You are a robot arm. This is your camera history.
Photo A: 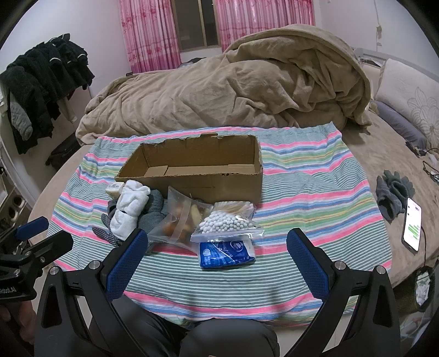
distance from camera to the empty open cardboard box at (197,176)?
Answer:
238 mm
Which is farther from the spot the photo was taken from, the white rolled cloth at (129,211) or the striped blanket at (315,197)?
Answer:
The striped blanket
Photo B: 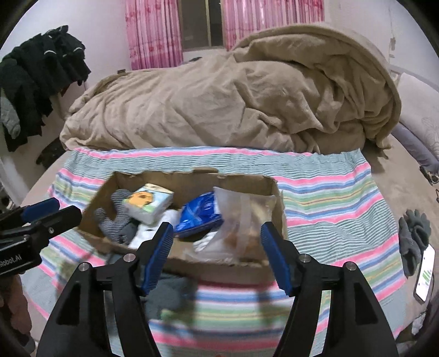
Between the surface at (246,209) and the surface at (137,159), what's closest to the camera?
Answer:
The surface at (246,209)
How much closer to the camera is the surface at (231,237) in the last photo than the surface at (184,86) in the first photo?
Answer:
350 mm
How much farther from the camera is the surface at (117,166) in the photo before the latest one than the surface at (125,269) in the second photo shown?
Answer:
366 mm
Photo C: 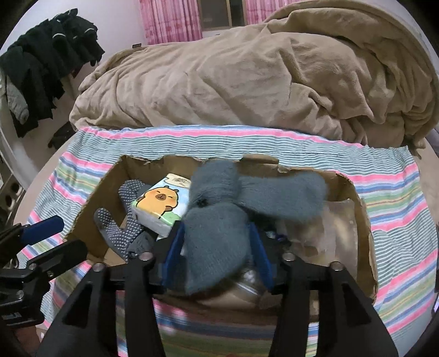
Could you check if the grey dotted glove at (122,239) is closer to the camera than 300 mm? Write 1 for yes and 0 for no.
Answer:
1
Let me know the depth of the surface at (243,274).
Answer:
89 mm
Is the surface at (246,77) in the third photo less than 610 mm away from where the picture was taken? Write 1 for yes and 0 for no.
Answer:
1
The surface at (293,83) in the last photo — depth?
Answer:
232 mm
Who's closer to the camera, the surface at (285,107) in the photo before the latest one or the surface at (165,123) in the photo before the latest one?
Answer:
The surface at (285,107) in the photo before the latest one
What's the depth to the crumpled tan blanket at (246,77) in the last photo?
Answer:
247 mm
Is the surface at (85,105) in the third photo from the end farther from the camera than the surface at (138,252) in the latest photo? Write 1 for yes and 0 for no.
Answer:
1
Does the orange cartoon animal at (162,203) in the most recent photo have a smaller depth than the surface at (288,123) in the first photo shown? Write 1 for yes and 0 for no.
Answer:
1
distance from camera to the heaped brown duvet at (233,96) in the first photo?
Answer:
434 mm
